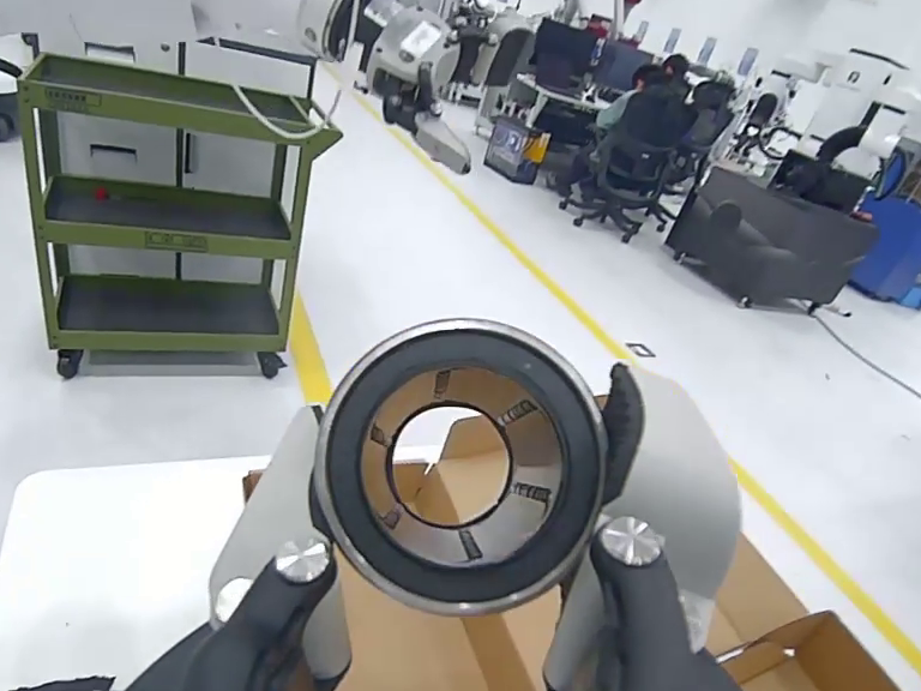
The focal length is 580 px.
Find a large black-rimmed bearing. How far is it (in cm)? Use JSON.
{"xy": [493, 560], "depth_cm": 10.4}
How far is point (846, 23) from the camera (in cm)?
522.0
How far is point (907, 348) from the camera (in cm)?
345.4
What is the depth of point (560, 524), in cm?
10.2
